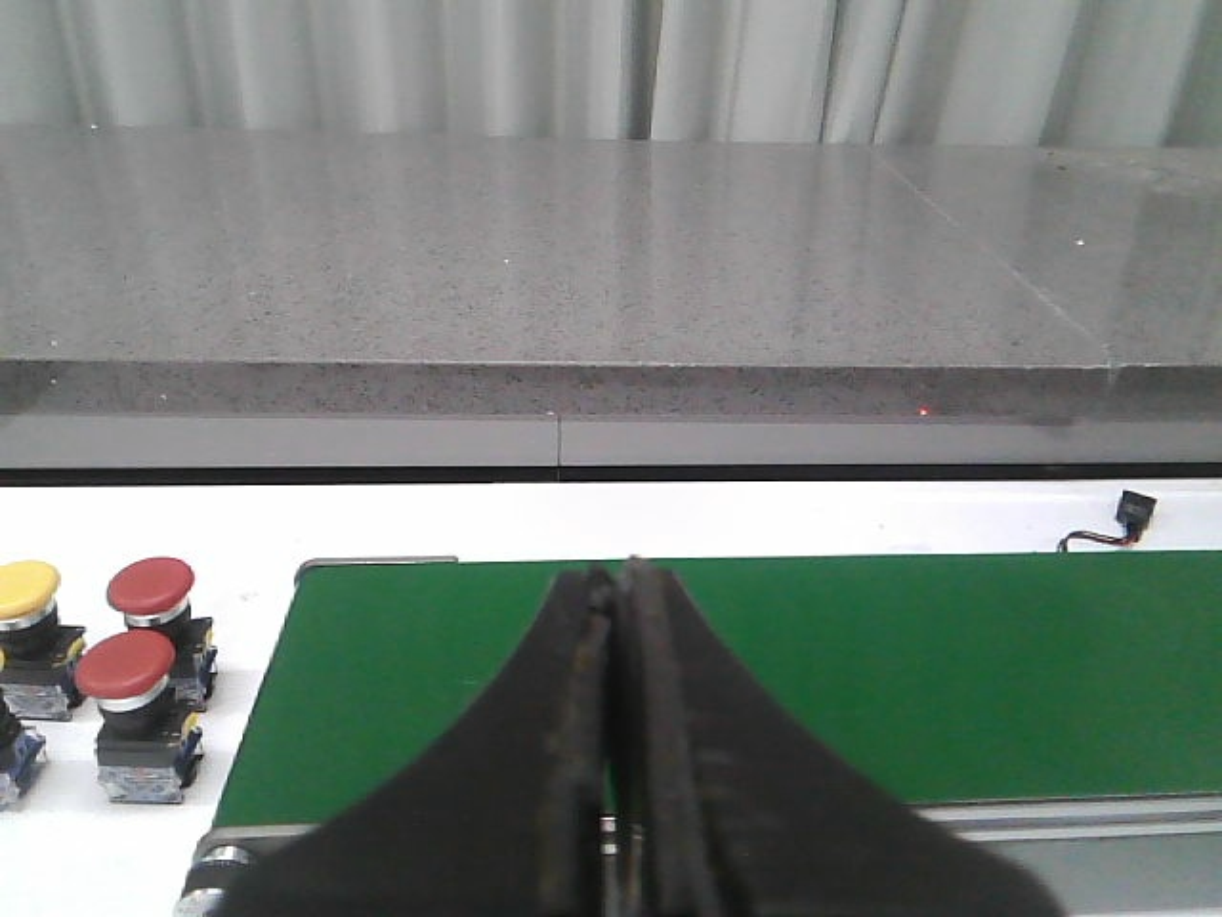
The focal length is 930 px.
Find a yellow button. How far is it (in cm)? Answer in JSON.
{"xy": [27, 581], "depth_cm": 44.3}
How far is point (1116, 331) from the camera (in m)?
0.685
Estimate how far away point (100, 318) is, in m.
0.648
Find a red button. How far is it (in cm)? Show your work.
Pixel: (155, 583)
Edge pixels: (109, 587), (189, 587)
Size in pixels = 189 - 109 = 80 px
True size ≈ 3.6 cm
Depth = focal length · true size / size in pixels = 930 · 3.6 / 80 = 41.9 cm
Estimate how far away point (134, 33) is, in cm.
108.4
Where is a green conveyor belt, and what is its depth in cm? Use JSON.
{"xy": [1012, 677], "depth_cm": 41.3}
